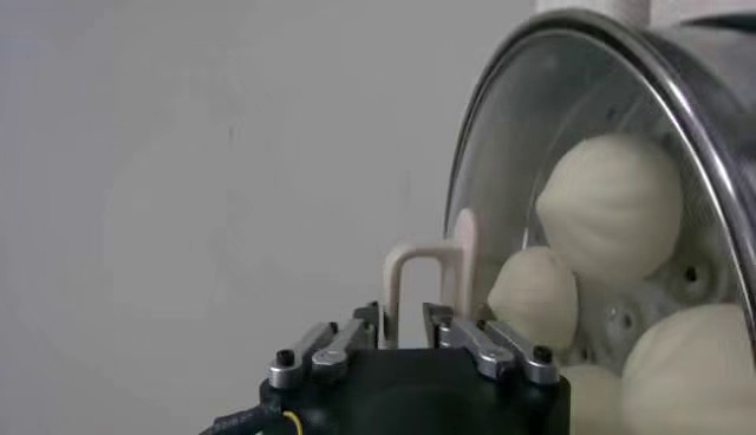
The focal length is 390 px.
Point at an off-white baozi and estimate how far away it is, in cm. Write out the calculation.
Position in the image: (610, 200)
Edges: (587, 277), (633, 138)
Apparent size = sqrt((633 - 587)^2 + (277 - 138)^2) = 146 px
Physical size ≈ 7.2 cm
Depth = focal length * physical size / apparent size = 390 * 7.2 / 146 = 19.2 cm
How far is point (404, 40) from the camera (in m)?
0.47
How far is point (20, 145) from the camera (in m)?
0.48
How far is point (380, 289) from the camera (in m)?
0.50
